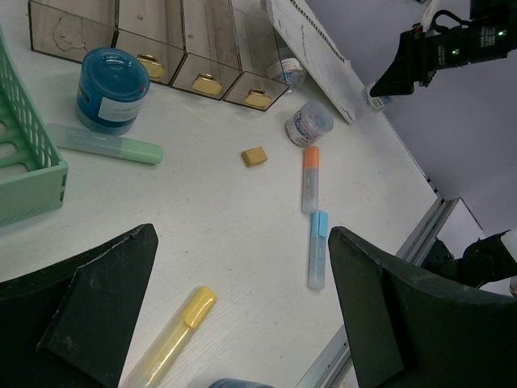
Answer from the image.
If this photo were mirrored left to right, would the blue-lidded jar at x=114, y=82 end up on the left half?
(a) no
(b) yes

(a) no

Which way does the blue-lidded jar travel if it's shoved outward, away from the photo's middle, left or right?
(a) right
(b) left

(b) left

